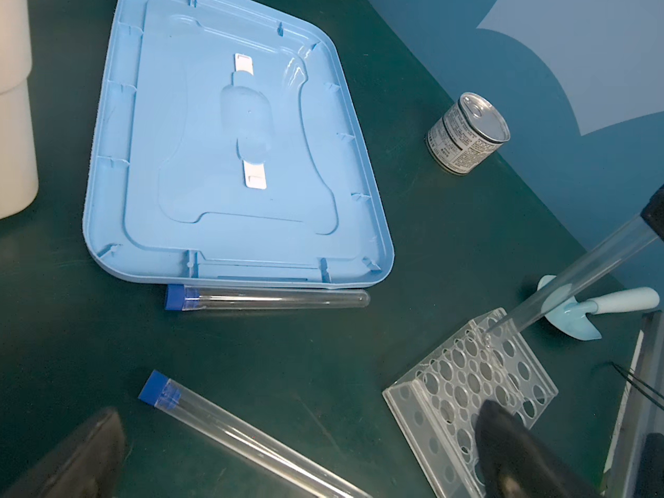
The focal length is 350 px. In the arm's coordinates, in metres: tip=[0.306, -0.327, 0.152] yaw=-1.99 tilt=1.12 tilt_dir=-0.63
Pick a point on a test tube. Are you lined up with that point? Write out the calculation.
Test tube: at (184, 297)
Going straight down, the gripper lands at: (194, 456)
Offset right in the picture ≈ -0.021 m
Offset up in the picture ≈ 0.081 m
Picture right, in the arm's axes = (cos(yaw), sin(yaw)) = (cos(-1.99), sin(-1.99)) = (-0.407, -0.913)
Picture up, in the arm's axes = (-sin(yaw), cos(yaw)) = (0.913, -0.407)
Move = offset right × picture right + offset up × picture up = -0.021 × (-0.407, -0.913) + 0.081 × (0.913, -0.407) = (0.083, -0.014) m
Target = tip + move = (0.306, -0.327) + (0.083, -0.014) = (0.389, -0.341) m
Length of the move = √(0.083² + (-0.014)²) = 0.084 m
Lined up (within 0.02 m)? 0.084 ≥ 0.02, so no
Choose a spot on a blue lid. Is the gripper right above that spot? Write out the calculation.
Blue lid: at (233, 194)
Going straight down, the gripper lands at: (194, 456)
Offset right in the picture ≈ 0.003 m
Offset up in the picture ≈ 0.167 m
Picture right, in the arm's axes = (cos(yaw), sin(yaw)) = (cos(-1.99), sin(-1.99)) = (-0.407, -0.913)
Picture up, in the arm's axes = (-sin(yaw), cos(yaw)) = (0.913, -0.407)
Move = offset right × picture right + offset up × picture up = 0.003 × (-0.407, -0.913) + 0.167 × (0.913, -0.407) = (0.151, -0.071) m
Target = tip + move = (0.306, -0.327) + (0.151, -0.071) = (0.457, -0.398) m
Length of the move = √(0.151² + (-0.071)²) = 0.167 m
Lined up (within 0.02 m)? 0.167 ≥ 0.02, so no
